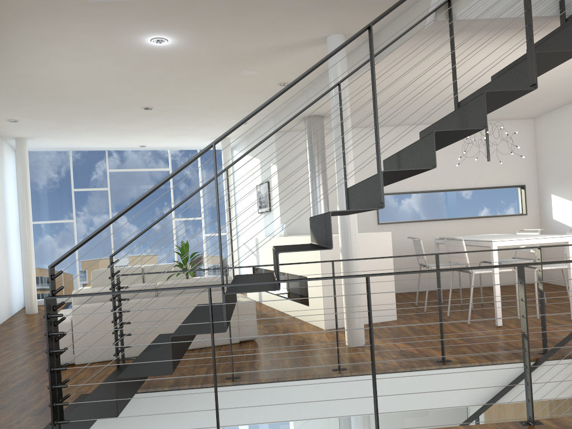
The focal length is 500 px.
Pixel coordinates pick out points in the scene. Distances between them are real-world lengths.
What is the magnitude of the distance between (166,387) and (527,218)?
215 inches

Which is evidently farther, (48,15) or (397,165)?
(48,15)

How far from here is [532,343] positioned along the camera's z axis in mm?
3547

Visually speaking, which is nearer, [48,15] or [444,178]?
[48,15]

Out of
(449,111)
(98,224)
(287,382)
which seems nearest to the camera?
(287,382)

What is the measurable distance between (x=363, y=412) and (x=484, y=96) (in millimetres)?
2010

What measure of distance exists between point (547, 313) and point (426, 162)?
3038 mm

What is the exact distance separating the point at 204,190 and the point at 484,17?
611 centimetres

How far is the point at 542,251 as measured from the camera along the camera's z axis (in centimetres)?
662

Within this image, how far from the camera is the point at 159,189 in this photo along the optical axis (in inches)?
329

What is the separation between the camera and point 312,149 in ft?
18.5

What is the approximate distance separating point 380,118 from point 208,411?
4.14m

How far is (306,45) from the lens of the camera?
401cm

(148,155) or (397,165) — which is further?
(148,155)

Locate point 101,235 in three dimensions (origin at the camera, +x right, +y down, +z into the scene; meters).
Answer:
(-3.00, 0.13, 8.04)

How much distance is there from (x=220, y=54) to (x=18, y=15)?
4.89 feet

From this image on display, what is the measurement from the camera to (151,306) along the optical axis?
393 cm

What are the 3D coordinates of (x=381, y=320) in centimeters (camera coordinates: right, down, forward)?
(90, 88, 467)

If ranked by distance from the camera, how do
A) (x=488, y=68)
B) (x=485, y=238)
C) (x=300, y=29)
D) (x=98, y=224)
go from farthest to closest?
(x=98, y=224), (x=485, y=238), (x=488, y=68), (x=300, y=29)

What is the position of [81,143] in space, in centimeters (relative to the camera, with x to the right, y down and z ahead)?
(-307, -125, 742)

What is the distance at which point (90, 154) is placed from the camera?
26.3ft

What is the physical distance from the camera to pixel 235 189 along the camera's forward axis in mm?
8656

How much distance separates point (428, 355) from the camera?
11.2 ft
